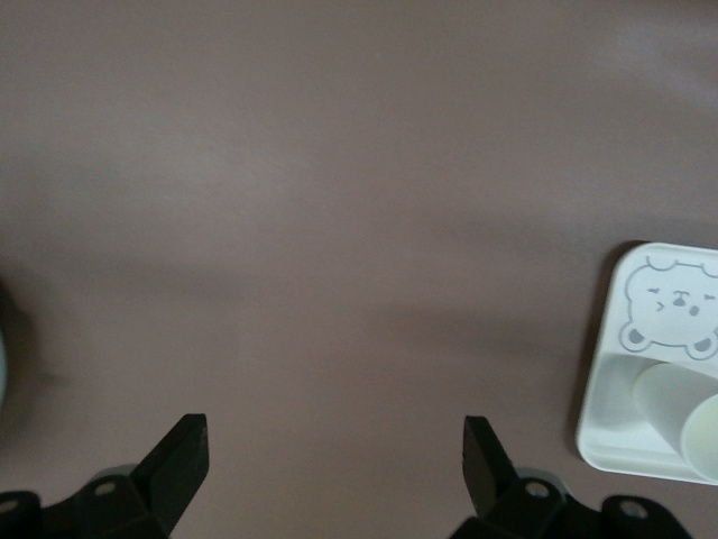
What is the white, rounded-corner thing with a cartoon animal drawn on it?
A small tray.
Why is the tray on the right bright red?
It isn't red; it's white.
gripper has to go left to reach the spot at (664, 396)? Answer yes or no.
No
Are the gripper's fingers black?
Yes, they're black.
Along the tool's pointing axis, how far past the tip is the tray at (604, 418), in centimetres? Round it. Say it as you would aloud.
Twenty-four centimetres
